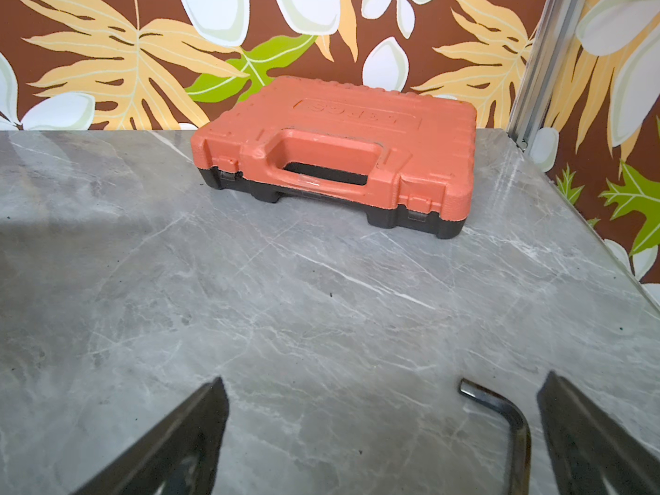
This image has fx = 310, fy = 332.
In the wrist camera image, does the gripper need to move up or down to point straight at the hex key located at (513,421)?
Head down to aim at the hex key located at (513,421).

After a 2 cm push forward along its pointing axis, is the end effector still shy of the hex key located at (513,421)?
Yes.

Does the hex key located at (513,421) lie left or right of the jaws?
From what I can see, right.

